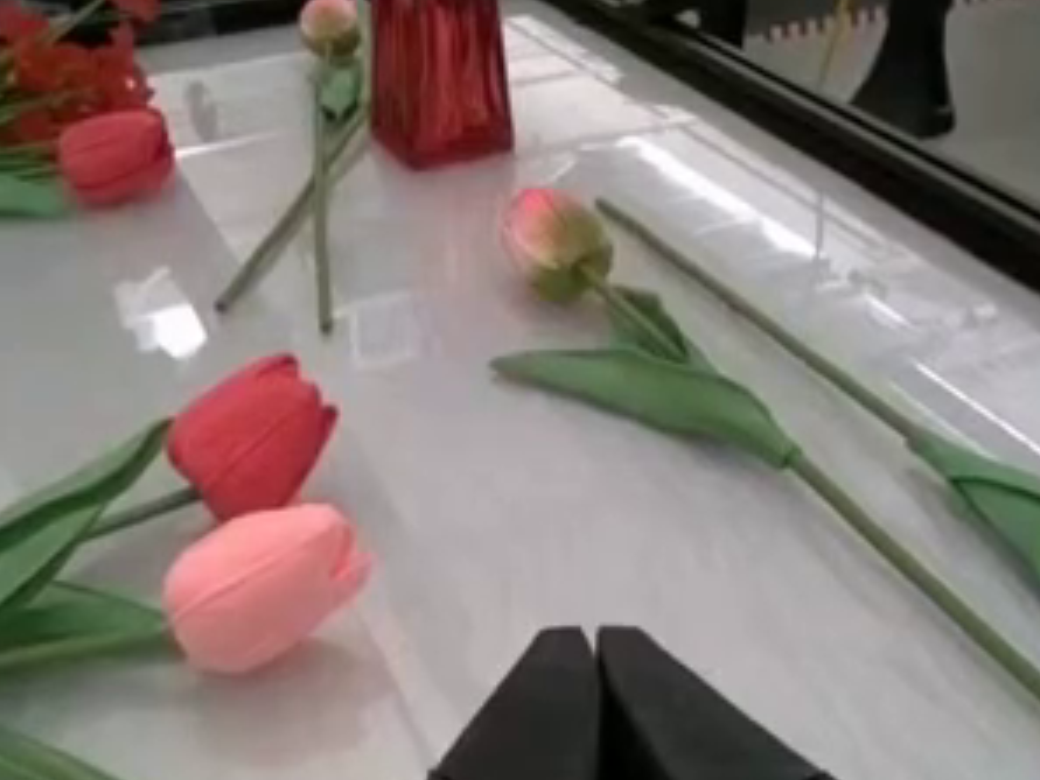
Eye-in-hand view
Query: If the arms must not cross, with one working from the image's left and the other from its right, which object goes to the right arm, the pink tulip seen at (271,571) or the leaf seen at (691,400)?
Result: the leaf
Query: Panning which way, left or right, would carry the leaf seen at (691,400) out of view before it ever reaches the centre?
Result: left
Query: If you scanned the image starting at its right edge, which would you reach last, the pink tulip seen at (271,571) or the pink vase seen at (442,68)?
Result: the pink tulip
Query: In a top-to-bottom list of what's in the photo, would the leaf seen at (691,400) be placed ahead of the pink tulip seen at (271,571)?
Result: yes
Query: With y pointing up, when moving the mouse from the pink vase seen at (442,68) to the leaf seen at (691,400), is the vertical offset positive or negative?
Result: negative
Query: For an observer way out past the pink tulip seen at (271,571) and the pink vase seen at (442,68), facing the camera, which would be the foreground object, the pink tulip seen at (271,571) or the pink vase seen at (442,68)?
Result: the pink vase
